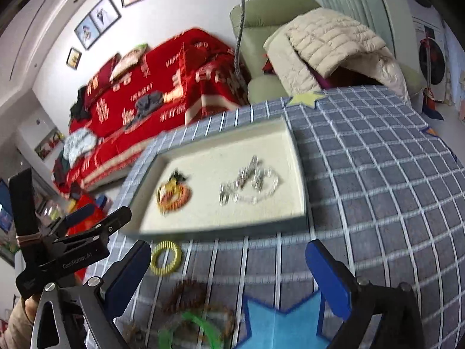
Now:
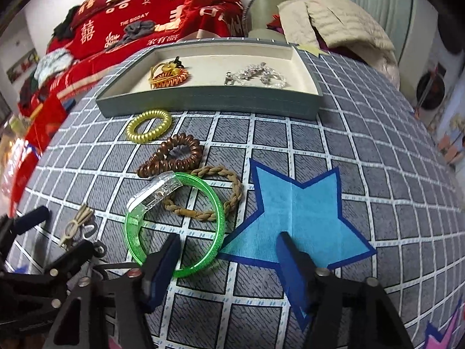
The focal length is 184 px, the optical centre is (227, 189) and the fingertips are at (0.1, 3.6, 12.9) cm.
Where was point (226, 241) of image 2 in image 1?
out of view
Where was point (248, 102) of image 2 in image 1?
[239, 230]
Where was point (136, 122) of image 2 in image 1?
[155, 254]
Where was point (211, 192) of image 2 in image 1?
[208, 333]
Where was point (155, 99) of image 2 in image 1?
[164, 233]
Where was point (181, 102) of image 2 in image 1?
[185, 235]
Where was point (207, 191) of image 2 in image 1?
[207, 333]
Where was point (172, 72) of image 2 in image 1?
[174, 191]
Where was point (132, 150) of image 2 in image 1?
[157, 282]
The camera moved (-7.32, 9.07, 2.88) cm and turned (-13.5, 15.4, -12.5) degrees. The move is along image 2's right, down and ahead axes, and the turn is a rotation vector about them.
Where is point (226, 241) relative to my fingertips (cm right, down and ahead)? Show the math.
Match in image 1: out of view, so can't triangulate
Estimated depth ≈ 12.7 cm
Right of the camera = (x - centre x) × depth / focal length = (226 - 227) × 12.7 / 184 = -0.1 cm
Down from the camera = (y - centre y) × depth / focal length = (241 - 189) × 12.7 / 184 = 3.6 cm
From the fingertips = (right, down, depth) - fingertips = (-0.1, 3.6, 12.7) - (0.1, 3.6, 12.9) = (-0.2, 0.0, -0.2) cm
Between the fingers? yes
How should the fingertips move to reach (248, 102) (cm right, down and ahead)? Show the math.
Match in image 1: (239, 230)
Lens distortion: too large to triangulate
Estimated depth ≈ 18.1 cm
Right of the camera ≈ 2.2 cm
Down from the camera ≈ -9.4 cm
From the fingertips = (right, down, depth) - fingertips = (2.2, -9.4, 18.1) - (0.1, 3.6, 12.9) = (2.1, -13.0, 5.2) cm
Between the fingers? no
